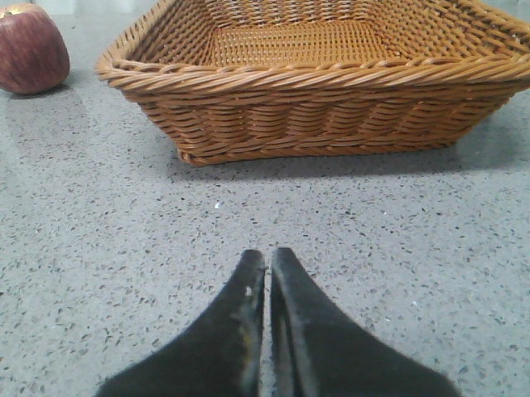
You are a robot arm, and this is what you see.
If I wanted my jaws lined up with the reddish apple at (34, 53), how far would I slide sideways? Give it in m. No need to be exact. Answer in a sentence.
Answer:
The lateral shift required before the jaws line up with the reddish apple at (34, 53) is 0.18 m to the left.
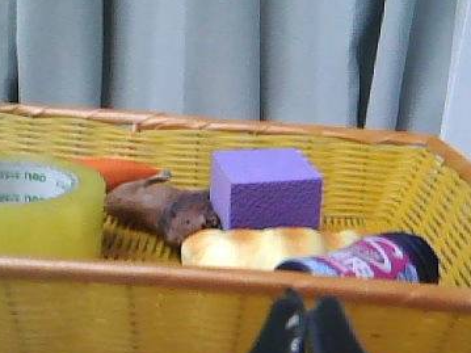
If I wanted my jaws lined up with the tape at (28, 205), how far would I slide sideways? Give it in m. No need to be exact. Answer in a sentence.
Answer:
The lateral shift required before the jaws line up with the tape at (28, 205) is 0.14 m to the left.
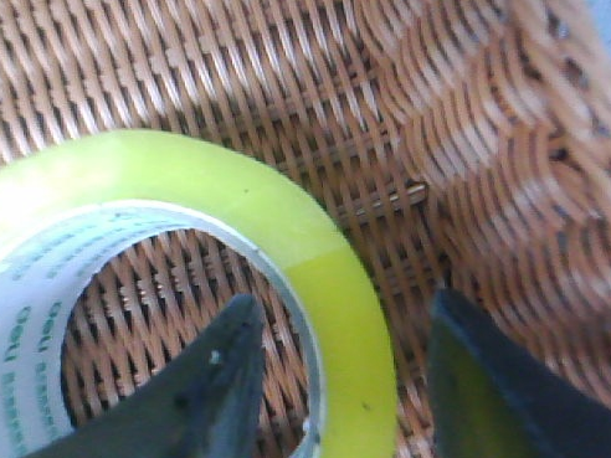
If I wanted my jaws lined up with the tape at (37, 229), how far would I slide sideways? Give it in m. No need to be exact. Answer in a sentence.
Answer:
The lateral shift required before the jaws line up with the tape at (37, 229) is 0.06 m to the left.
